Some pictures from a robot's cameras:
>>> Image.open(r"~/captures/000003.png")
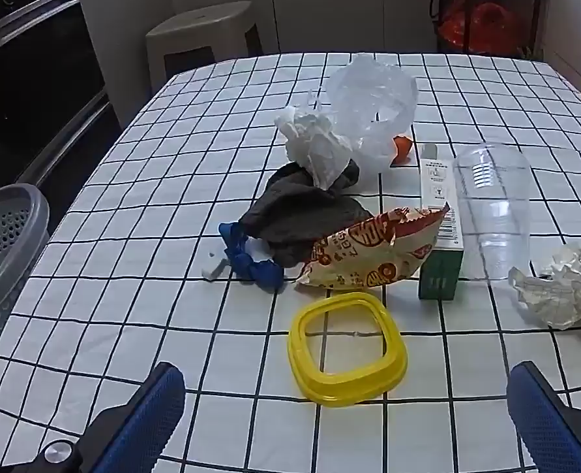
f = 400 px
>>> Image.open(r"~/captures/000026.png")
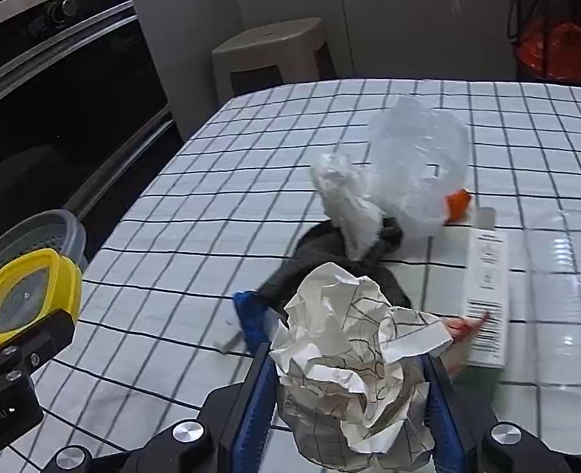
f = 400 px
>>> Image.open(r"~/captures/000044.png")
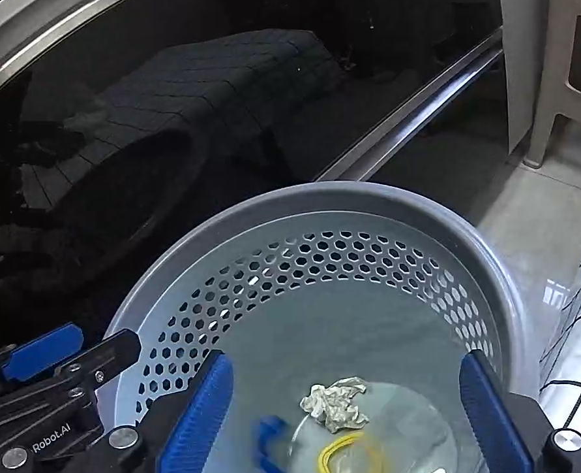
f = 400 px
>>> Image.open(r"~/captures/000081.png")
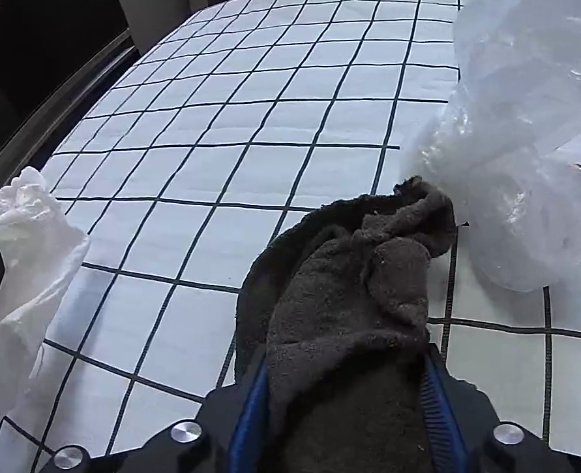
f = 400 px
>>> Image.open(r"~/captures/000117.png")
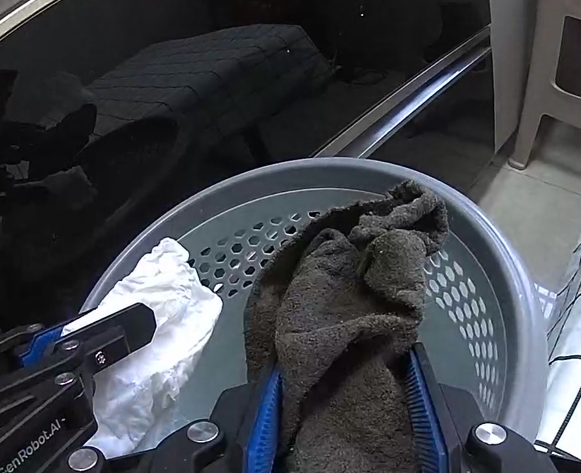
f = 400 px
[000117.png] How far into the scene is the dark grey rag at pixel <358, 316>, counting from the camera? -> Roughly 0.109 metres.
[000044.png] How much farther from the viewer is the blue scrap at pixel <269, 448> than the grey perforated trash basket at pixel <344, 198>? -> 0.114 metres farther.
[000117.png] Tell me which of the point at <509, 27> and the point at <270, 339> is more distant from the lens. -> It's the point at <509, 27>.
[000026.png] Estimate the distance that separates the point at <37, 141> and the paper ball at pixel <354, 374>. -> Roughly 0.741 metres.
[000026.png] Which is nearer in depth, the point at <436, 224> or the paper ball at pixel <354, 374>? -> The paper ball at pixel <354, 374>, it seems.
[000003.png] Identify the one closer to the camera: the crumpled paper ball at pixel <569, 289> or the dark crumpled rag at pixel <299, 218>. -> The closer one is the crumpled paper ball.
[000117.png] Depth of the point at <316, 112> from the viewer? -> 0.391 metres from the camera.
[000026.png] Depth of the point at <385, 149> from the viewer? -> 0.270 metres, roughly.
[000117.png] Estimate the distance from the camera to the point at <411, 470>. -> 0.091 metres, roughly.
